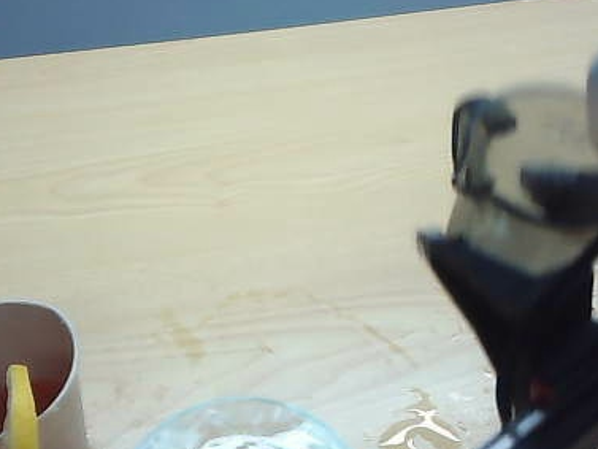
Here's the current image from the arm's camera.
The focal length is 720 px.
* **the small spill at column 421, row 437 camera range (centimeters):** 41
* **point column 352, row 195 camera depth (centimeters):** 55
* **point column 111, row 178 observed depth (centimeters):** 55
* **point column 210, row 46 camera depth (centimeters):** 69
* **distance between point column 371, row 354 and the small spill at column 421, row 437 (centimeters):** 6
* **point column 54, row 23/point column 371, row 354 farther from lens:** point column 54, row 23
* **point column 275, row 130/point column 276, row 280 farther from lens:** point column 275, row 130
